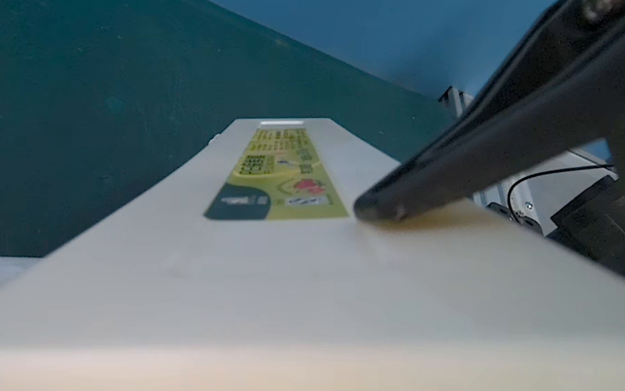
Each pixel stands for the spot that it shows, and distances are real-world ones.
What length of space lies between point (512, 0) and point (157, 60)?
409 mm

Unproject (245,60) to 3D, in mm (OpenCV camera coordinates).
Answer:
(-77, -135, 500)

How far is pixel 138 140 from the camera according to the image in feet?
1.206

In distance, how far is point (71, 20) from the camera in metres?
0.414

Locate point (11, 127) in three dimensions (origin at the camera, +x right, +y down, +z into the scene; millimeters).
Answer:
(-229, -48, 318)

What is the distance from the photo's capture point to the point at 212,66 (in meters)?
0.470

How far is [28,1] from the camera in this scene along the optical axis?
402mm

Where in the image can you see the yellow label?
[277,184]

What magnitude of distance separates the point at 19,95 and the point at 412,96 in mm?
450

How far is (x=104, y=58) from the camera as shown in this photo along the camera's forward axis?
404 mm

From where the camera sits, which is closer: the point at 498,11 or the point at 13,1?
the point at 13,1

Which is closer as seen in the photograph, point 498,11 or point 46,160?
point 46,160

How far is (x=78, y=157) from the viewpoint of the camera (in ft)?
1.087

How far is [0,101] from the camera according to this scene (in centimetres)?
32.7

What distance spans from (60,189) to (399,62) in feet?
1.479

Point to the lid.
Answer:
(301,286)

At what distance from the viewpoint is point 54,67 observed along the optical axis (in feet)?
1.214

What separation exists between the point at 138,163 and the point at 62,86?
0.311 feet
